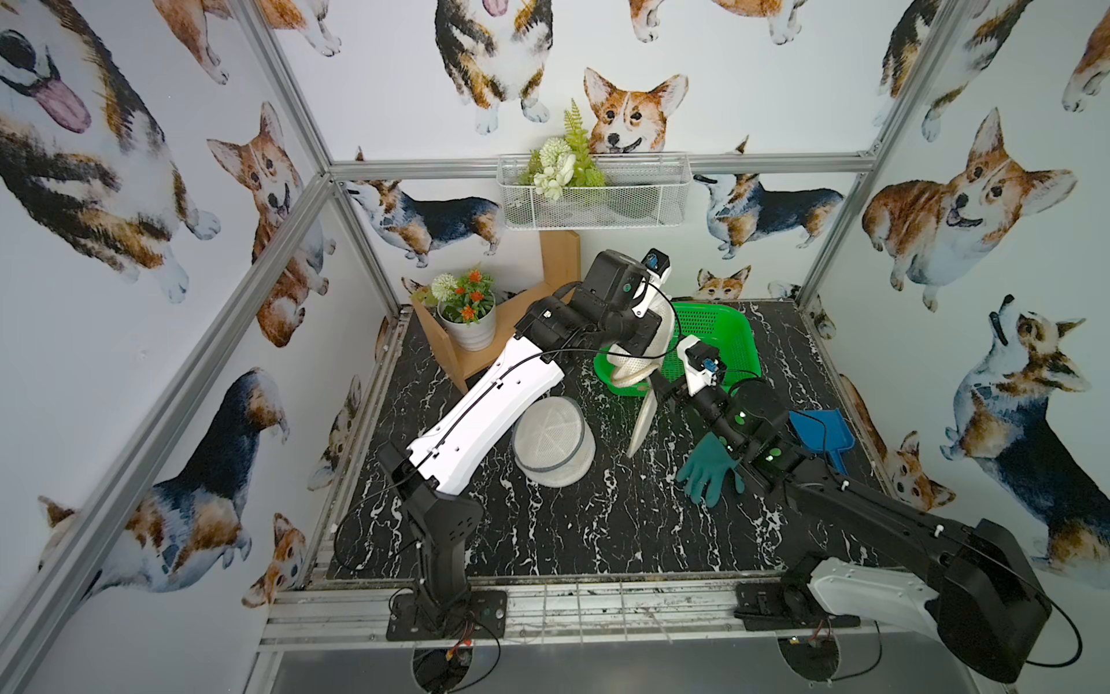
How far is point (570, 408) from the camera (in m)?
0.885
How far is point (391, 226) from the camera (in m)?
1.068
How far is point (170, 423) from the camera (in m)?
0.536
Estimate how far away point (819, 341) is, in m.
1.214
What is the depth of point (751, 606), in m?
0.753
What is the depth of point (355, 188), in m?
0.989
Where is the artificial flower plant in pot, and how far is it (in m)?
(465, 303), 0.942 m
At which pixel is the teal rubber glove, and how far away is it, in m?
(705, 468), 0.909 m
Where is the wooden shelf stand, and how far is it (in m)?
(561, 268), 1.062 m
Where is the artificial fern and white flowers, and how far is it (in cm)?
(558, 164), 80.9 cm
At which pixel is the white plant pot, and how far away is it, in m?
(472, 336), 0.989 m
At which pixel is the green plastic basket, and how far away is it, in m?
(731, 335), 1.087 m
